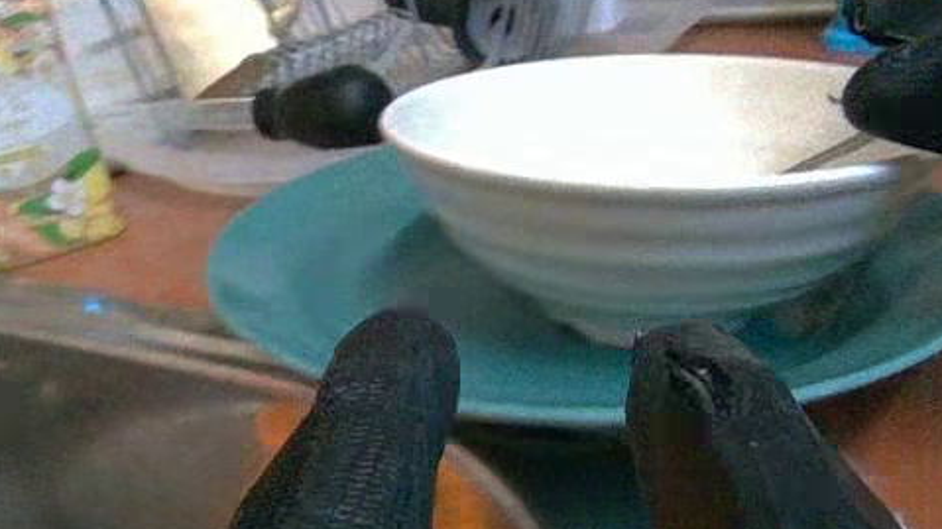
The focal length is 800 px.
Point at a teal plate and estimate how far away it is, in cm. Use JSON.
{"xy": [339, 246], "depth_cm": 27.6}
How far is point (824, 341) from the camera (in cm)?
20.3
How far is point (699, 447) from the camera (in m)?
0.074
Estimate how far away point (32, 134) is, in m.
0.368
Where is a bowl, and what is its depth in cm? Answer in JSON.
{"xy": [610, 154], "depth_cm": 30.1}
